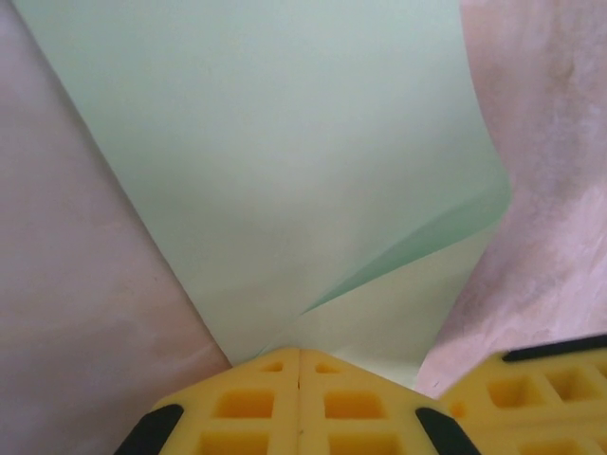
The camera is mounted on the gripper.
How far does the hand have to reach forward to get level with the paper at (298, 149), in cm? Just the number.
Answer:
1.1
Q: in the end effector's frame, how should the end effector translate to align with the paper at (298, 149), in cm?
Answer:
0.1 to the left and 5.2 up
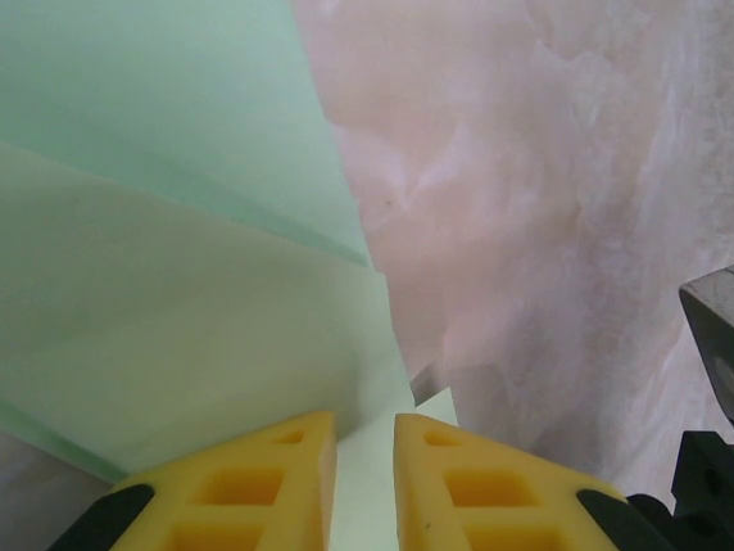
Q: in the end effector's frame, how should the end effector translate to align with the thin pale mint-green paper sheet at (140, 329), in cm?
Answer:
3.2 to the left and 3.1 up
